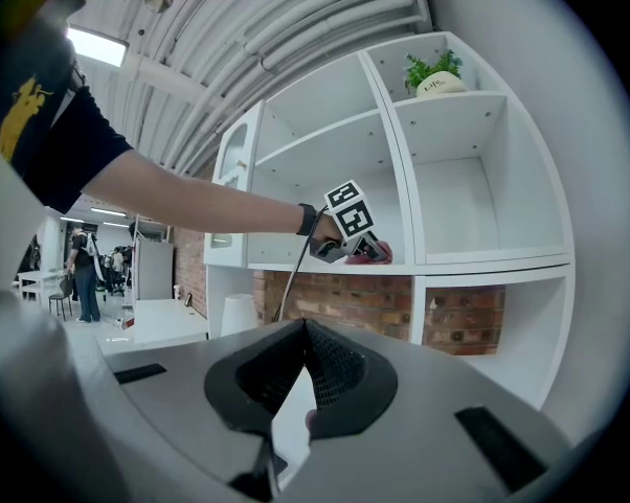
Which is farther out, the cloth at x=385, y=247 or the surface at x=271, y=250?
surface at x=271, y=250

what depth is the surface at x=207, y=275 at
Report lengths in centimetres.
57.3

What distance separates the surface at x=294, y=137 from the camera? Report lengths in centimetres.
63.0

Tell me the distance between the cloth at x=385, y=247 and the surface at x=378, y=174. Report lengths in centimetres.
28.3

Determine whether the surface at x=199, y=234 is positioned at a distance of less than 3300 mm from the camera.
yes

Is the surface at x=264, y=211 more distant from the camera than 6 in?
yes

